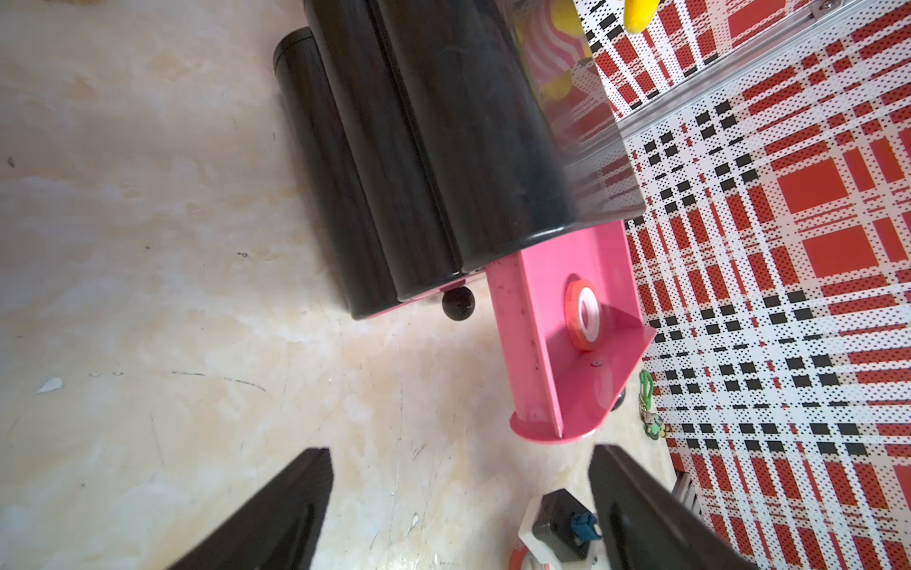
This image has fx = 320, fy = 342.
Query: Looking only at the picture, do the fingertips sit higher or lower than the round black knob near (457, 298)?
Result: lower
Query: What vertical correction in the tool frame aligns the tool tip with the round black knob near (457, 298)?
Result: down 2.1 inches
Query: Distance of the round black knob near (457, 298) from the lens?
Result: about 11.3 inches
